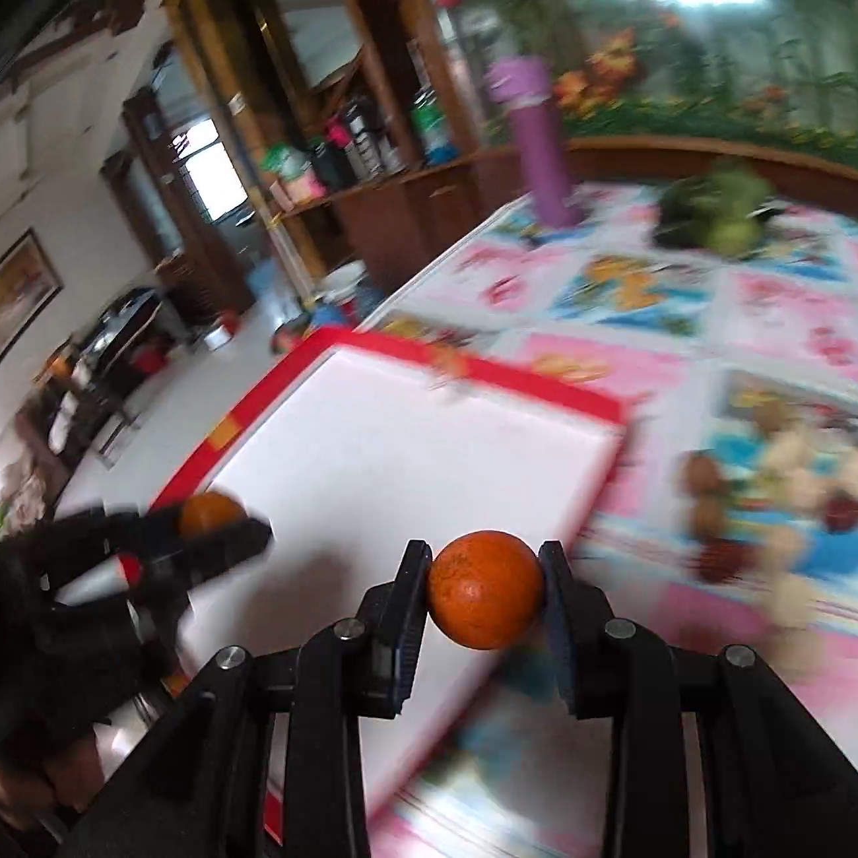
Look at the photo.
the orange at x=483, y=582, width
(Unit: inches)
About 1.2 inches, judging by the image.

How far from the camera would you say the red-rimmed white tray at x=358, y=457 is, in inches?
Approximately 9.7 inches.

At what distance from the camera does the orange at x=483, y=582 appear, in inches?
It's about 3.8 inches away.

